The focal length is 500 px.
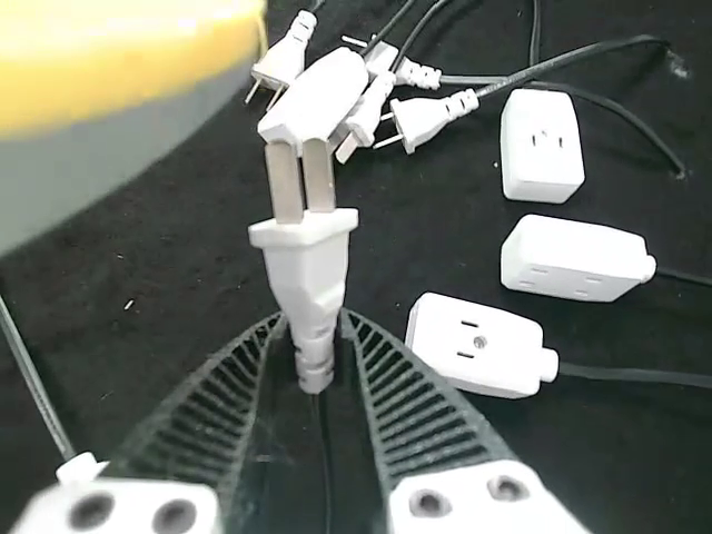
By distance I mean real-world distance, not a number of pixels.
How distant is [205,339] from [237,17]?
143 mm

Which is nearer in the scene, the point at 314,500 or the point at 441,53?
the point at 314,500

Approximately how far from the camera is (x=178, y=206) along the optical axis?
219 millimetres

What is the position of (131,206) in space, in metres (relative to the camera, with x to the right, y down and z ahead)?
(-0.094, -0.024, 0.218)

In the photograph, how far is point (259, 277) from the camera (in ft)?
0.684

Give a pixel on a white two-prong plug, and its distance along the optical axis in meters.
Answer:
(303,253), 0.102 meters

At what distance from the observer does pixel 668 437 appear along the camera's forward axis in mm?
192

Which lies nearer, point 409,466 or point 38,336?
point 409,466

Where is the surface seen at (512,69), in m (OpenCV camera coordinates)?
(0.081, -0.096, 0.253)

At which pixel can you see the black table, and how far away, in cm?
(156, 267), 20.8 cm

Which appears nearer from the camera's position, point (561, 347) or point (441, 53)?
point (561, 347)

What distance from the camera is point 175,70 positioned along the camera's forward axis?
8.5 centimetres

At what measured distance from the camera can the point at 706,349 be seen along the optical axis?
0.672 feet

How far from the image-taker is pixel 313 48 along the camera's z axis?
252mm

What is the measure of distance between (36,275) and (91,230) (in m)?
0.027

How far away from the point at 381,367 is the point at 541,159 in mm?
148

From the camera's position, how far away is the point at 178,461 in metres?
0.081

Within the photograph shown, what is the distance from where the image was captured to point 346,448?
0.186 m

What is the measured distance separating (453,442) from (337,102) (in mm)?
163
